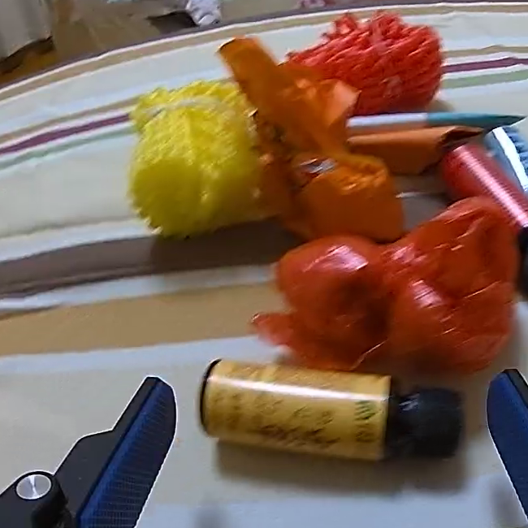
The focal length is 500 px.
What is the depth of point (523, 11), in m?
0.36
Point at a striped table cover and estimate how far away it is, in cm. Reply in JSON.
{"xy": [15, 361], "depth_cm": 16.5}
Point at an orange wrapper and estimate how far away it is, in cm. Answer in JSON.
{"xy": [324, 166], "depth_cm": 17.0}
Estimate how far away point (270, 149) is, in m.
0.18
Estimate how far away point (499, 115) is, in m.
0.22
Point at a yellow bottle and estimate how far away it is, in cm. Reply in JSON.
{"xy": [300, 411], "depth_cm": 12.5}
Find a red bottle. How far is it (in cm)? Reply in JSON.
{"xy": [483, 173], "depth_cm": 18.6}
